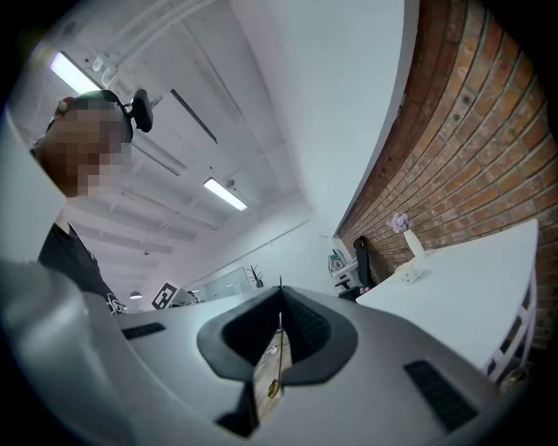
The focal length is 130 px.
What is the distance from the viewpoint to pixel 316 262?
3.072 metres

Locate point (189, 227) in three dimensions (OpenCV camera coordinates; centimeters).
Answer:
(-295.5, 9.4, 375.6)

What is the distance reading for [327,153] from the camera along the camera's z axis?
3.657 ft

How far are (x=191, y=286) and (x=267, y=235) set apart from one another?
3.347 metres

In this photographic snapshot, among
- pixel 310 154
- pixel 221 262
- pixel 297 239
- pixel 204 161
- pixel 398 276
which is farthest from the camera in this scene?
pixel 221 262

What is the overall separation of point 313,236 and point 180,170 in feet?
9.988

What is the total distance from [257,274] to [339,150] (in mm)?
3303

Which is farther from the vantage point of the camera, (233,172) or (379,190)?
(233,172)

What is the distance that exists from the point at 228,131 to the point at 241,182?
1.175 m

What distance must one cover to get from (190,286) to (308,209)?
4744 mm

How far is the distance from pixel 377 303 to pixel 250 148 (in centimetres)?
260.9

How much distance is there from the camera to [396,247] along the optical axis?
39.80 inches

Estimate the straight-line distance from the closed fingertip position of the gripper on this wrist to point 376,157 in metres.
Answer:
0.957

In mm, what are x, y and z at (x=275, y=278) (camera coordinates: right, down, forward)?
(-159, 1364, 3219)

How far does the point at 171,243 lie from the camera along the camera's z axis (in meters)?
3.948

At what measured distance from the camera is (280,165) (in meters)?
2.787

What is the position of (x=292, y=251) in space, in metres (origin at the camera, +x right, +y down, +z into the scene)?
(0.286, 0.678, 3.322)

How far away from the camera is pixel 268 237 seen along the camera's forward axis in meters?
3.602

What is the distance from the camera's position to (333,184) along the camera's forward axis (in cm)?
139.8

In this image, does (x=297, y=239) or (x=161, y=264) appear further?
(x=161, y=264)

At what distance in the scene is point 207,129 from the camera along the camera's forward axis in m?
1.268

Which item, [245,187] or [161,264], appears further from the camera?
[161,264]

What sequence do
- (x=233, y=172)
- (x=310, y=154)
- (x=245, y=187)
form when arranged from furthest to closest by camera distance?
(x=245, y=187) → (x=233, y=172) → (x=310, y=154)

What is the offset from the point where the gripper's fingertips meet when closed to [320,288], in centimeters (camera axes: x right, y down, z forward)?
(92.4, 145.1, 275.0)

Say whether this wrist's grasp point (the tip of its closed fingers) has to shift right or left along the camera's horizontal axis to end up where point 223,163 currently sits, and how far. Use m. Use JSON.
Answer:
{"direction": "left", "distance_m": 1.044}

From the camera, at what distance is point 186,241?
13.776 ft

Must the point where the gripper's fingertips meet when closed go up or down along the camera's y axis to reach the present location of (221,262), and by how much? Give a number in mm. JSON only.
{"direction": "down", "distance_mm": 1100}
